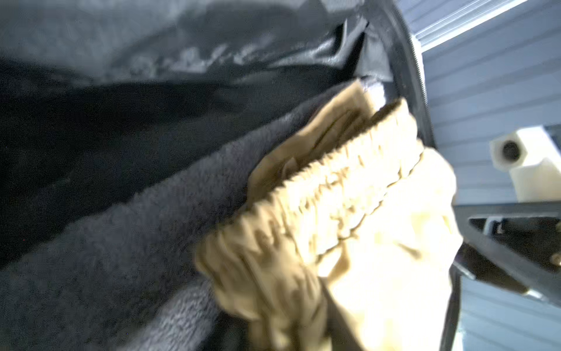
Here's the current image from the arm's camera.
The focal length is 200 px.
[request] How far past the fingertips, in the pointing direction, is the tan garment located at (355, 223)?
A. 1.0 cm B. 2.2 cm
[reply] B
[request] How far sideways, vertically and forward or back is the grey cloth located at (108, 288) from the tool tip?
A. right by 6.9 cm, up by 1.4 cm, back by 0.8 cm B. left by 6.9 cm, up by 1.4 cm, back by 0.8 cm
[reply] B
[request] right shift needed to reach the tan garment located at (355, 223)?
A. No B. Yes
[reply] B
